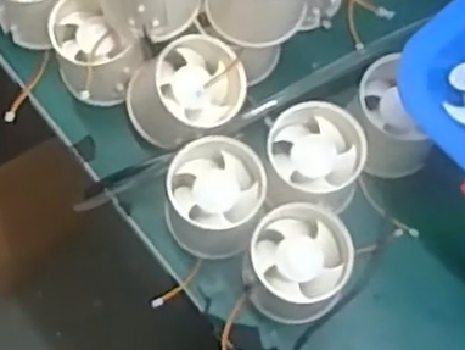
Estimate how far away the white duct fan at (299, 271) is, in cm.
44.2
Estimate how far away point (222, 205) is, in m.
0.43
